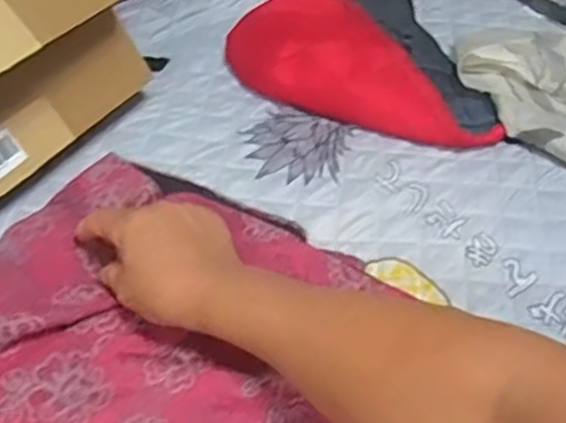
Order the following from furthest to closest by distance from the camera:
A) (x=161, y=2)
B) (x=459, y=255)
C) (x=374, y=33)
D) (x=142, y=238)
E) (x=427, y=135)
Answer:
(x=161, y=2) > (x=374, y=33) > (x=427, y=135) > (x=459, y=255) > (x=142, y=238)

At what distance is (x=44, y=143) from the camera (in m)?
0.64

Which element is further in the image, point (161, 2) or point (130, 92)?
point (161, 2)

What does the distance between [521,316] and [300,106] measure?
0.32 m

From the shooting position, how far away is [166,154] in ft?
2.25

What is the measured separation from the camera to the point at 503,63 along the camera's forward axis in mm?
729

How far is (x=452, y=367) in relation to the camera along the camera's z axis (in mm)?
341

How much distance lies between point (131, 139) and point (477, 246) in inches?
13.31

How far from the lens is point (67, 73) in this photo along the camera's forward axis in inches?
25.67

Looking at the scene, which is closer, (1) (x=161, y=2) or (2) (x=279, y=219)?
(2) (x=279, y=219)

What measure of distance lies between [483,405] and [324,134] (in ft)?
1.38

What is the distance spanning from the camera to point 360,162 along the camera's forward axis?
26.52 inches

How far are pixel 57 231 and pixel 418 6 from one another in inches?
21.63

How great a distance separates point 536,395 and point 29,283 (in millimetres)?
402

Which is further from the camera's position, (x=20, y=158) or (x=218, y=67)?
(x=218, y=67)

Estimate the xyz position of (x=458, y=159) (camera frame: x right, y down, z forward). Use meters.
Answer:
(0.172, -0.051, 0.681)

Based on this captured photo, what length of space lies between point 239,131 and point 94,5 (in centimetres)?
17.8

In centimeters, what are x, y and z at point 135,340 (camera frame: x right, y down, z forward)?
(-10.2, 9.0, 53.4)

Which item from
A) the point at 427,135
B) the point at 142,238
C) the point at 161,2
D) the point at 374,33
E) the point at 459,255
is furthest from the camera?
the point at 161,2

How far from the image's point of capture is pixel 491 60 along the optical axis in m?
0.73

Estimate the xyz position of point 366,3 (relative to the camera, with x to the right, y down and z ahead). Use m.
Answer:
(0.109, -0.273, 0.905)

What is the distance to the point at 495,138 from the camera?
2.267 feet

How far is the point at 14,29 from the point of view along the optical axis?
0.57 m
